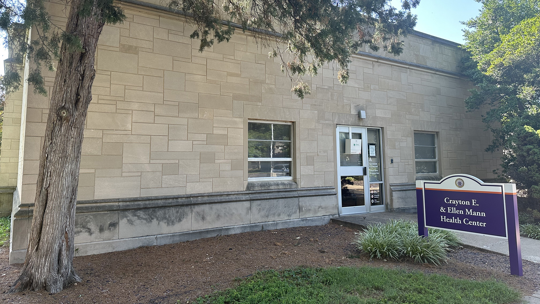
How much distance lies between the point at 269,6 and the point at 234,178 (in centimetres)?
359

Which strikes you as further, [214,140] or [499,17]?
[499,17]

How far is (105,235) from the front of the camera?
17.9ft

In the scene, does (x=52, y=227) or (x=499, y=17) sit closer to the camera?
(x=52, y=227)

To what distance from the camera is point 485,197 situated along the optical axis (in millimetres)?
4559

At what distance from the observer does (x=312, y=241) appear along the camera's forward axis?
6.14 m

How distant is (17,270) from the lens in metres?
4.59

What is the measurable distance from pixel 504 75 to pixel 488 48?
125 centimetres

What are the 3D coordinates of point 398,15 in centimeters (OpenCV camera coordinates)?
(262, -278, 614)

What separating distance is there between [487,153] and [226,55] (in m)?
9.89

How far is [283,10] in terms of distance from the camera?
209 inches

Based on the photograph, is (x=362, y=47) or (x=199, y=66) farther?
(x=362, y=47)

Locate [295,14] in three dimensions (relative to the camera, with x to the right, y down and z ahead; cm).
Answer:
(47, -253, 554)

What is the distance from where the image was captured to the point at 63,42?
3875 millimetres

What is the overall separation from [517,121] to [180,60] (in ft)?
30.2

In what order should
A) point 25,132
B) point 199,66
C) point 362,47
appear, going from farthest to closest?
point 362,47 → point 199,66 → point 25,132

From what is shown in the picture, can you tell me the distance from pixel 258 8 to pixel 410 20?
326 centimetres

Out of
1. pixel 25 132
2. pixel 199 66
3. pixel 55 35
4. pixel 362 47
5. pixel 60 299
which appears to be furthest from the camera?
pixel 362 47

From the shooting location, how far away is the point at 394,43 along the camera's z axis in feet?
21.7

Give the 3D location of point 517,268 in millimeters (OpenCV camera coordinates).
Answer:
(3493, 1638, 4254)

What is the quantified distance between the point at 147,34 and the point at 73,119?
3049 mm

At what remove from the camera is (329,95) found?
26.9ft

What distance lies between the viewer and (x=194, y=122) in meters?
6.43
